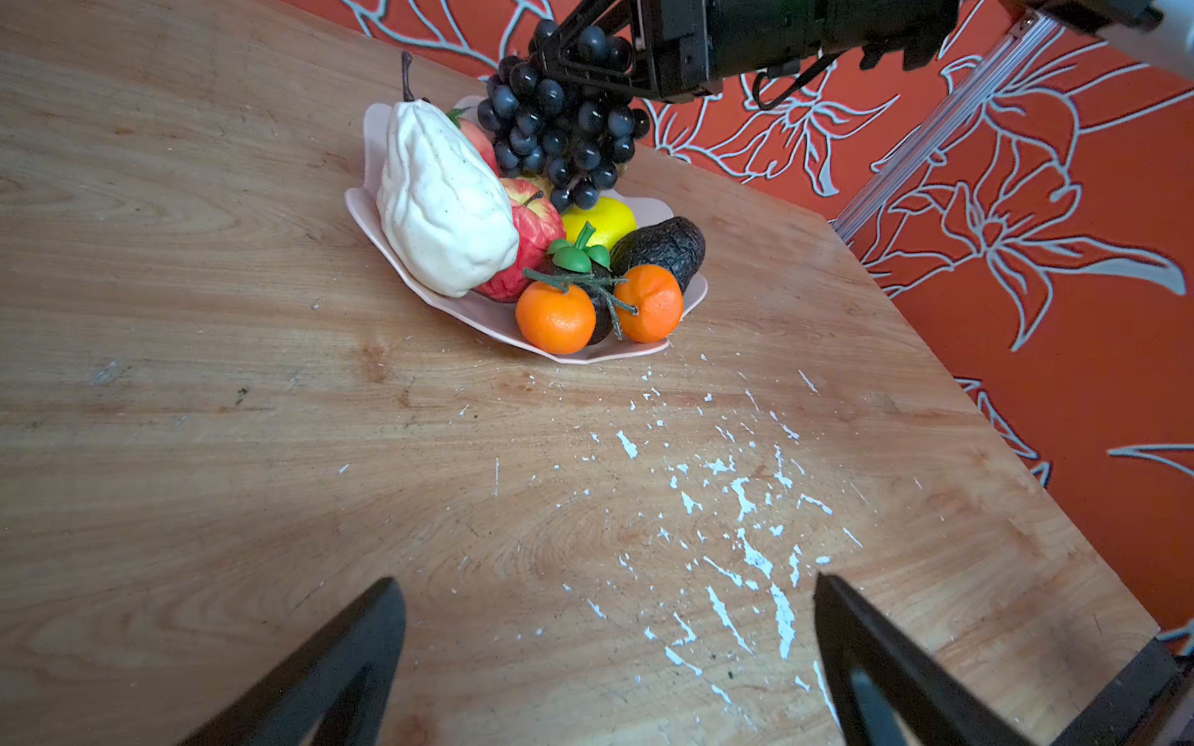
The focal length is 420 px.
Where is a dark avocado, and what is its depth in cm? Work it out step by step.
Pixel: (669, 244)
Opposite edges: (621, 239), (703, 259)
Size in pixels = √((703 - 621)² + (259 - 239)²) = 84 px
Real size ≈ 5.8 cm
Depth = focal length · real size / size in pixels = 420 · 5.8 / 84 = 29.0 cm
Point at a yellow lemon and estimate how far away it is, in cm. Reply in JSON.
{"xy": [611, 216], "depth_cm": 31.4}
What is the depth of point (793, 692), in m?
0.233
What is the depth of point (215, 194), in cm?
26.1
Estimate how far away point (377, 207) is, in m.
0.232
